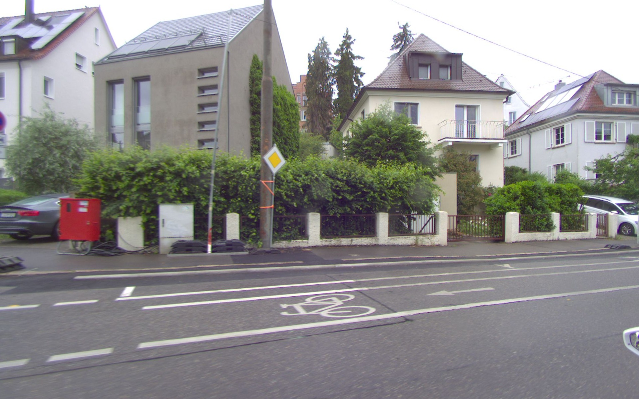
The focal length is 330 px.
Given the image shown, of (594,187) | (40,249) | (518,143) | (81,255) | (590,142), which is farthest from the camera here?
(518,143)

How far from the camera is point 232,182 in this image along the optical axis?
30.5 ft

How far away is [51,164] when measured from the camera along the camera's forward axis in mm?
11989

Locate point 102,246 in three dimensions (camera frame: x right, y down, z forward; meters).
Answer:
(-5.35, 1.03, 7.97)

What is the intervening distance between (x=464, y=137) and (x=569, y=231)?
298 inches

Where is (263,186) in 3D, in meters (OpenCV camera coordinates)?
(-1.63, -0.42, 9.12)

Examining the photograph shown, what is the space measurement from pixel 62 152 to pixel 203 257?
8.72 m

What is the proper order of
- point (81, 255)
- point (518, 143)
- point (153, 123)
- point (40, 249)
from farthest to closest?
1. point (518, 143)
2. point (153, 123)
3. point (40, 249)
4. point (81, 255)

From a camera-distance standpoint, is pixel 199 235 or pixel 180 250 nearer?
pixel 180 250

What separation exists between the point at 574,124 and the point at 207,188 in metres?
29.3

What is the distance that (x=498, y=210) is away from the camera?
527 inches

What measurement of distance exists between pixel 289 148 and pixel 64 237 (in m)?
15.2

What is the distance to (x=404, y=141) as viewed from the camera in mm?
14265

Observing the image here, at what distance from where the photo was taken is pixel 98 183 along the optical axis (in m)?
8.27

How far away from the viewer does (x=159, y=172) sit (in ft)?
28.1

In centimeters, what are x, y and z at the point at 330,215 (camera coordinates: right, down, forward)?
(29, 45, 1114)

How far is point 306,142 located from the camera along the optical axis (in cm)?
2868

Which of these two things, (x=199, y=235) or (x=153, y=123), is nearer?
(x=199, y=235)

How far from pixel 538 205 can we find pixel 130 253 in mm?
15237

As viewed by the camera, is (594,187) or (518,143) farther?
(518,143)

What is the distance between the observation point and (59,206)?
7.71 metres

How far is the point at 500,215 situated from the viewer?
43.4ft

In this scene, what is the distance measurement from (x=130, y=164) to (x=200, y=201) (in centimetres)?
200
